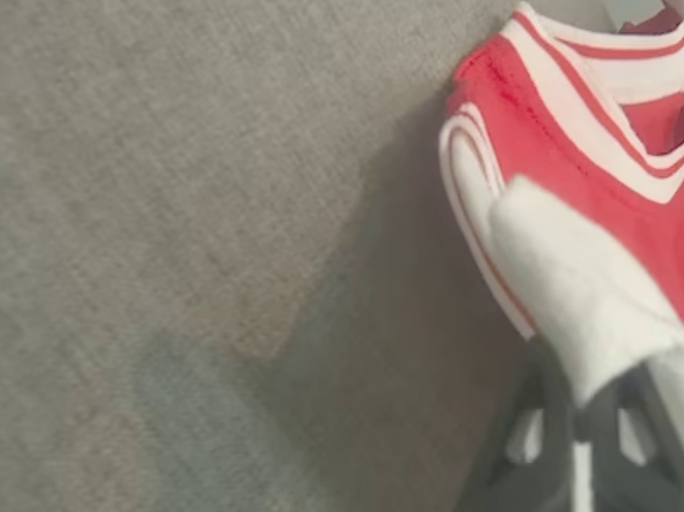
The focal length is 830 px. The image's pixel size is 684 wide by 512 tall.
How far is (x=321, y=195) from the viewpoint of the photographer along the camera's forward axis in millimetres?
162

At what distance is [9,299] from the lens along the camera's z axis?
0.120 metres

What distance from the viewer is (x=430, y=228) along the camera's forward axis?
0.183 metres

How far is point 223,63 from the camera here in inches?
6.06

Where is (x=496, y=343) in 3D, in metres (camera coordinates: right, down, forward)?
(0.034, 0.020, 0.190)

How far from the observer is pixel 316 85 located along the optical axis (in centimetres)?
16.9

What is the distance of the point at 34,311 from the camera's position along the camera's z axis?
0.400ft

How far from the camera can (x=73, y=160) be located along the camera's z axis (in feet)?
0.429

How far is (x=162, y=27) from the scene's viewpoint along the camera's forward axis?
0.482 feet

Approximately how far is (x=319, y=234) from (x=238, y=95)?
27 millimetres

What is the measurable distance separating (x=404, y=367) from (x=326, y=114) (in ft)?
0.168

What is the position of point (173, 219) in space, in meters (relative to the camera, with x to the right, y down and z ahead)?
(-0.024, -0.005, 0.139)

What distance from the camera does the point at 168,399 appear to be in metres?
0.131

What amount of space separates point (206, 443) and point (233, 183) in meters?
0.043

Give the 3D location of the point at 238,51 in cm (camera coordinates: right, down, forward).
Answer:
(-1.7, -3.5, 15.7)
